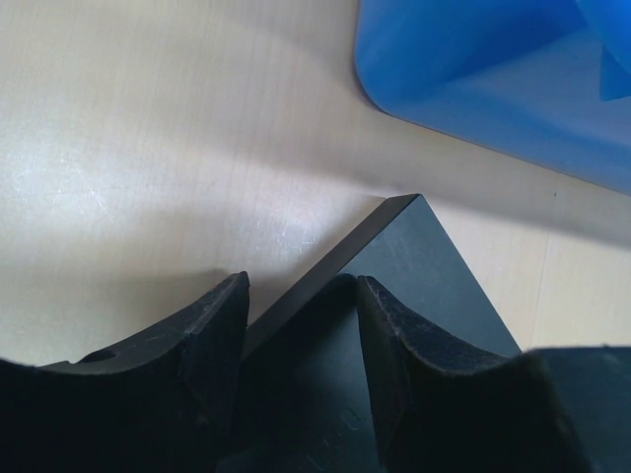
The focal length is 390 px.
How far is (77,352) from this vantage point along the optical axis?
13.4cm

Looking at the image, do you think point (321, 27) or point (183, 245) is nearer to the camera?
point (183, 245)

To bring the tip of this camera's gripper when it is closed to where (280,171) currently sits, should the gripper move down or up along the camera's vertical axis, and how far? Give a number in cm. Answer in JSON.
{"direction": "up", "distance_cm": 4.6}

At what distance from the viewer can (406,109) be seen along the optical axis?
162 millimetres

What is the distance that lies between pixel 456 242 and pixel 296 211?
0.296 feet

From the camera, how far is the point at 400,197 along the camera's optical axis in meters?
0.174

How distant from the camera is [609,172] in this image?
196 mm

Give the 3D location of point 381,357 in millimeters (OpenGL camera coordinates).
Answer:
(16, -30, -100)

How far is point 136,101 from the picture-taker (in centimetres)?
14.0

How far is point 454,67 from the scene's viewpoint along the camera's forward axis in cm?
11.7

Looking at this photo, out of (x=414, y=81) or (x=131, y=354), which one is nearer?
(x=131, y=354)

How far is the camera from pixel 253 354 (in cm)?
13.8

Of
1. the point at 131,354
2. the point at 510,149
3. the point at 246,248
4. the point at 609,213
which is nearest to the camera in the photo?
the point at 131,354

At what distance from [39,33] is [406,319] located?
149 millimetres

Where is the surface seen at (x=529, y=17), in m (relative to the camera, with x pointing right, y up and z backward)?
(0.047, 0.050, -0.084)

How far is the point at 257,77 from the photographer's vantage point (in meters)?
0.157

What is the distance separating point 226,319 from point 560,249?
213 millimetres

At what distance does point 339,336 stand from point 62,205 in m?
0.110

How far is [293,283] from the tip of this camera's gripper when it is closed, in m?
0.017

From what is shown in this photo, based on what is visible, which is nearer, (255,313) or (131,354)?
(131,354)

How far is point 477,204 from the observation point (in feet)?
0.676

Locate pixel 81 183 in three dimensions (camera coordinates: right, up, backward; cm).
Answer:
(-8.3, 2.0, -13.3)

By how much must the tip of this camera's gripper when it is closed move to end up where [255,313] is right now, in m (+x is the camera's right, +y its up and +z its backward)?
(-0.020, -0.013, -0.010)

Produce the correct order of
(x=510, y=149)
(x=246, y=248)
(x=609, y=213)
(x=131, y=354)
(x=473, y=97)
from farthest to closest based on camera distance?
(x=609, y=213), (x=510, y=149), (x=246, y=248), (x=473, y=97), (x=131, y=354)

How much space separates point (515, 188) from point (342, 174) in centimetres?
10.9

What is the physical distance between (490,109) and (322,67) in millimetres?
74

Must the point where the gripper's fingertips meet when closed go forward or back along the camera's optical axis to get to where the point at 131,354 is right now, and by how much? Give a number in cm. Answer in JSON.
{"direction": "back", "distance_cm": 7.4}
